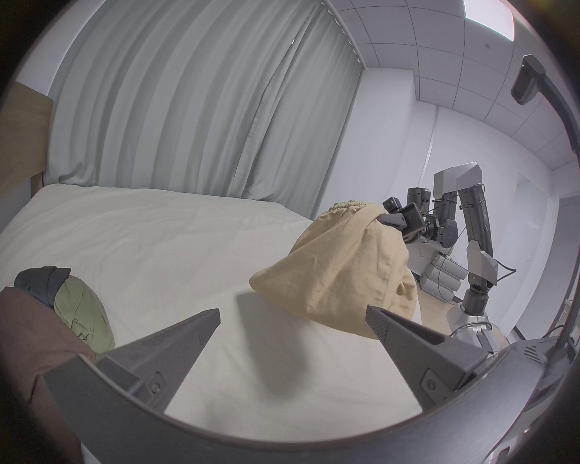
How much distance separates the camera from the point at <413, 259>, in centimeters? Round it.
roughly 210 centimeters
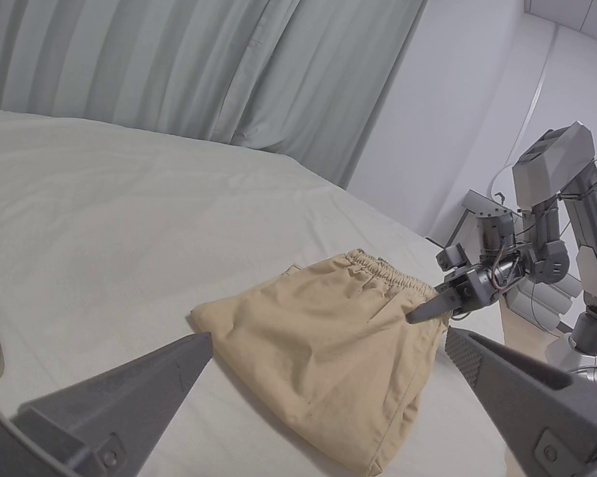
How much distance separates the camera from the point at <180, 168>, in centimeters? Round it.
roughly 72 centimeters
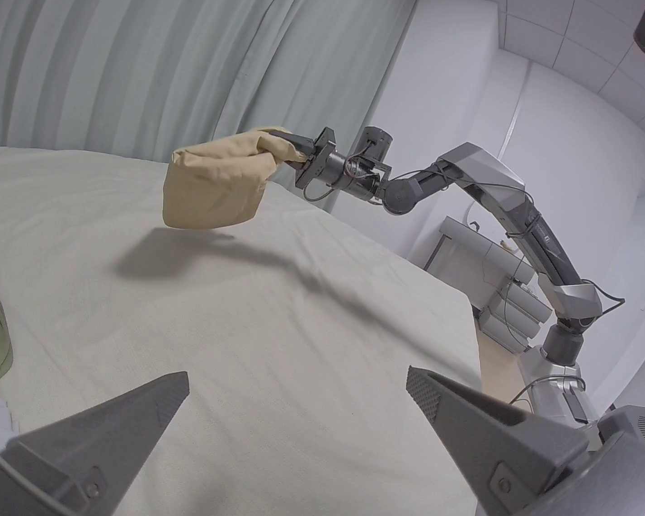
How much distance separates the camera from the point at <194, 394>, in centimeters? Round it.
roughly 19 centimeters
